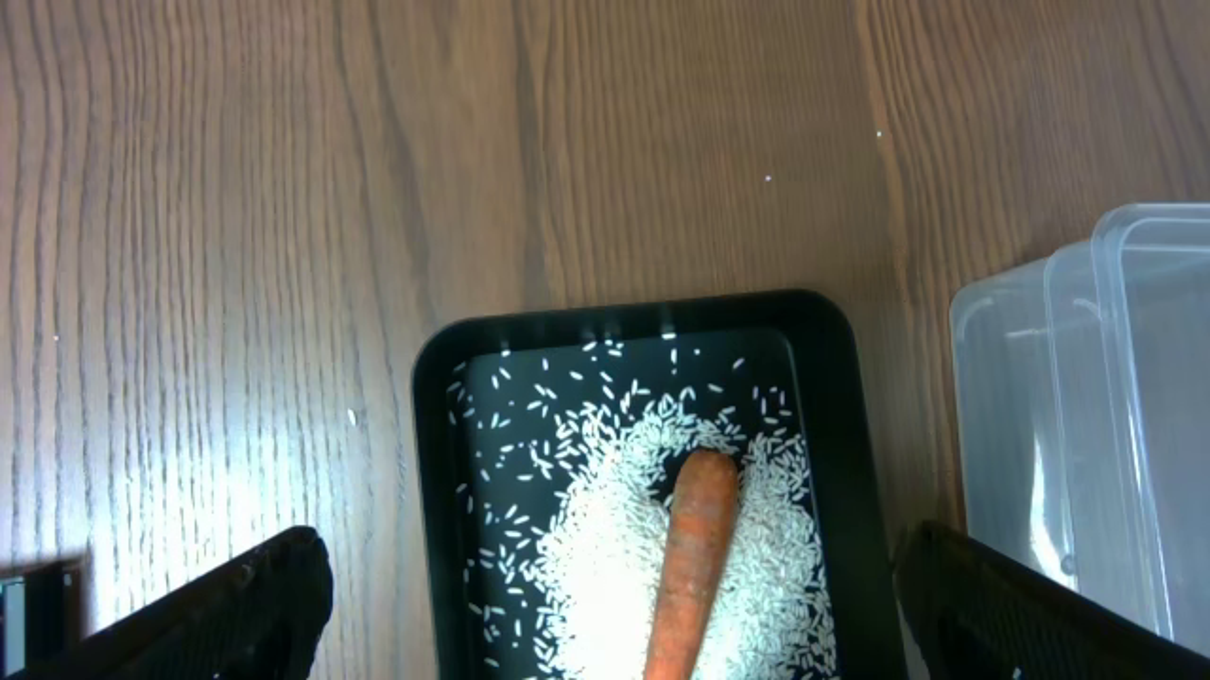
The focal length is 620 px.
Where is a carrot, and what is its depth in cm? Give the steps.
Position in the image: (708, 480)
Edges: (664, 562), (721, 571)
Apparent span = sqrt((721 - 664)**2 + (571 - 562)**2) = 58 px
Physical span ~ 2.6 cm
Distance = focal length * physical span / apparent span = 620 * 2.6 / 58 = 27.8 cm
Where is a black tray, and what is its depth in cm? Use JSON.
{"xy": [783, 329], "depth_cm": 30.0}
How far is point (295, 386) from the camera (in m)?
0.265
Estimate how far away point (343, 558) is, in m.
0.260
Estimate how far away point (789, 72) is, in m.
0.329
